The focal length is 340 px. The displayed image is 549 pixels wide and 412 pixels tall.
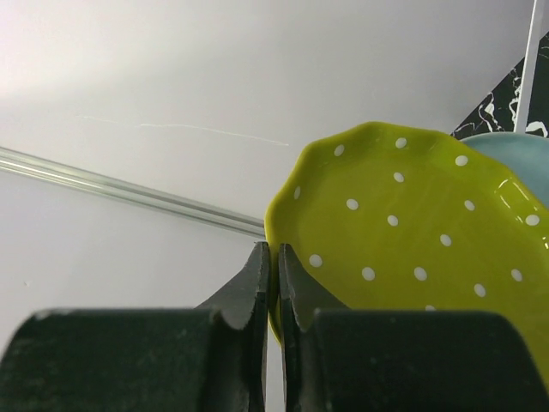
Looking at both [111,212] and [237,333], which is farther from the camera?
[111,212]

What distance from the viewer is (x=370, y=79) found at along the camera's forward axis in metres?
0.47

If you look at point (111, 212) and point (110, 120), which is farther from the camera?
point (111, 212)

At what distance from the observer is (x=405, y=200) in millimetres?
201

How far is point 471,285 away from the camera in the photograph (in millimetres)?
182

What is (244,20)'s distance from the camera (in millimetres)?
421

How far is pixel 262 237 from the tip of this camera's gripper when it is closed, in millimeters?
584

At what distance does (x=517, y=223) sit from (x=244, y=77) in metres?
0.39

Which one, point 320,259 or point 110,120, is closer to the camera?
point 320,259

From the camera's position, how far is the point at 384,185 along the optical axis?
0.20 meters

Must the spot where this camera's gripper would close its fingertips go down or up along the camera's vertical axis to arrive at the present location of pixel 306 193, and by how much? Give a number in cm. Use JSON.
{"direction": "up", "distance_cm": 2.8}

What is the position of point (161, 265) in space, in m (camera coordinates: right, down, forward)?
(-0.217, 0.104, 0.625)

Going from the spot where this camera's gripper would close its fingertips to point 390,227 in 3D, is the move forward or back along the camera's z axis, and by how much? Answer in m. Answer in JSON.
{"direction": "forward", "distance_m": 0.042}

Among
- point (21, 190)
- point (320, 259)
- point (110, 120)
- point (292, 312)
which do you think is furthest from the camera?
point (21, 190)

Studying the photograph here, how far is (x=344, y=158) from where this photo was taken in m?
0.20

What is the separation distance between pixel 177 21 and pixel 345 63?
227 mm

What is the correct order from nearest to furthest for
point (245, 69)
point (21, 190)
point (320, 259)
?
point (320, 259) < point (245, 69) < point (21, 190)

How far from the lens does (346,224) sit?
0.18 meters

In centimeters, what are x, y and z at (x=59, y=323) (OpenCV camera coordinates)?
(-2.2, 1.1, 3.3)

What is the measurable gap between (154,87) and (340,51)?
275 millimetres

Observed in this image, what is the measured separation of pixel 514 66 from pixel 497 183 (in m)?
0.34

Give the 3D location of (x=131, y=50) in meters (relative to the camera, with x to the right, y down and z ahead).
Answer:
(-0.201, -0.219, 0.457)

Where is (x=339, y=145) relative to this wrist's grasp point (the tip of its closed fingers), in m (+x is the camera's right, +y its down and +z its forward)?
(0.038, -0.057, 0.048)

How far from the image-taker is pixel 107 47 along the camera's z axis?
45.6 cm

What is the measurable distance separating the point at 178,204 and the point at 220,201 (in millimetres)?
85

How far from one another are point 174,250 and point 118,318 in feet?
2.12

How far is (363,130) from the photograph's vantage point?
20.4 cm
